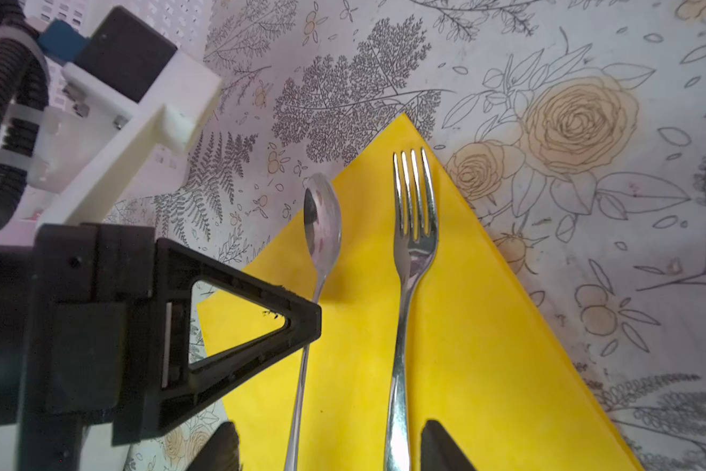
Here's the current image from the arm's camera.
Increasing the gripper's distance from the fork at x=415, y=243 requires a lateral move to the left.
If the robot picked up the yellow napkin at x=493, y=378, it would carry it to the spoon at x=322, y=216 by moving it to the left in the frame.
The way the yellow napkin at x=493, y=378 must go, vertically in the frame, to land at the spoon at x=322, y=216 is up.
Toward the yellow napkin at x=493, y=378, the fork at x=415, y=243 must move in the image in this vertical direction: down.
